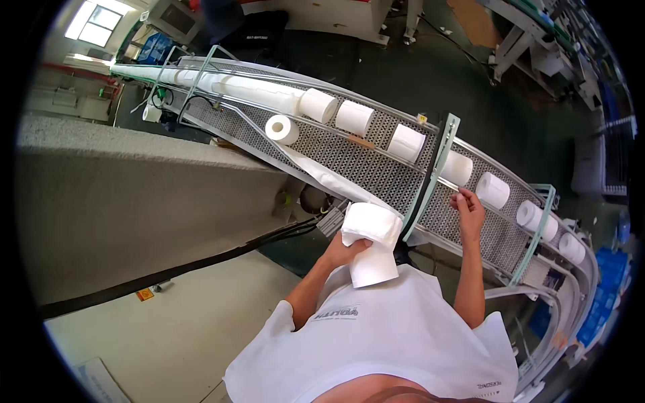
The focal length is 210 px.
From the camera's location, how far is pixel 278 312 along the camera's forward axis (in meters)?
0.350

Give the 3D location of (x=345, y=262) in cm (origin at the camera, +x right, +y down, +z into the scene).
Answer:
(3.2, 15.3, 41.2)

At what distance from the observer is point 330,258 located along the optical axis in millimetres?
433

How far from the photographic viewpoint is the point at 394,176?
75.1 centimetres

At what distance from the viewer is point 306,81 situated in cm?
80.6

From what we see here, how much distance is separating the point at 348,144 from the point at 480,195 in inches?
21.65

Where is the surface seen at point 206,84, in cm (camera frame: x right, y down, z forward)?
(-64.2, -54.3, 83.4)

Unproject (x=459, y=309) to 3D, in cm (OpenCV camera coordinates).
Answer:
(30.5, 28.4, 35.1)

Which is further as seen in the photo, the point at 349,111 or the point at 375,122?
the point at 375,122

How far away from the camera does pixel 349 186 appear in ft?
2.343

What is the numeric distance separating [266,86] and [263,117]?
6.33 inches

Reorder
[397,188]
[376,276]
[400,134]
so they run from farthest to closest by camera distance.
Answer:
[397,188]
[400,134]
[376,276]

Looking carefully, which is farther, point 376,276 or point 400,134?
point 400,134

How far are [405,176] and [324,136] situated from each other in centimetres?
35.1

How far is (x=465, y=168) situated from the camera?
0.576 m

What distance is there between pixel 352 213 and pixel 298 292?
0.732 ft

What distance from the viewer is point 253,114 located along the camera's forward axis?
0.894m

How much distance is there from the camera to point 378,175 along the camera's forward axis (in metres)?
0.766

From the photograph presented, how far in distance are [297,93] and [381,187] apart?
477 mm

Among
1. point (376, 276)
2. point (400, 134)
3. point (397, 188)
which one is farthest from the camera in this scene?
point (397, 188)

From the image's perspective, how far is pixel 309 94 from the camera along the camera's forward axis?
0.702 m

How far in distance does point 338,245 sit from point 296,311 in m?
0.185
